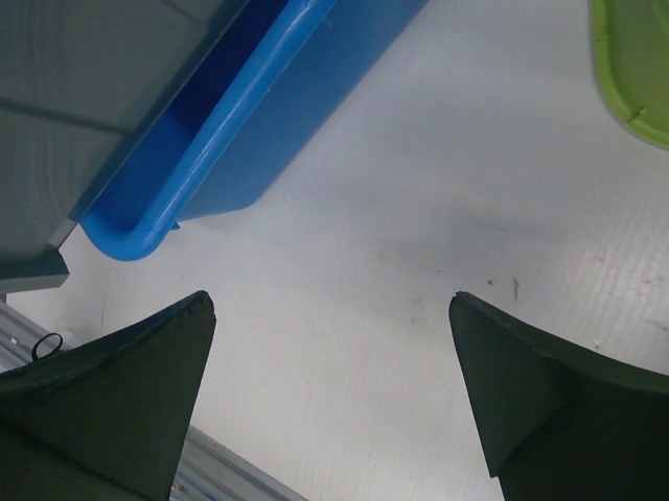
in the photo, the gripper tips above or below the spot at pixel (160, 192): Below.
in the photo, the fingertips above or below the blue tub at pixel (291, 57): Below.
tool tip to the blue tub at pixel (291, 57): 12.1 cm.
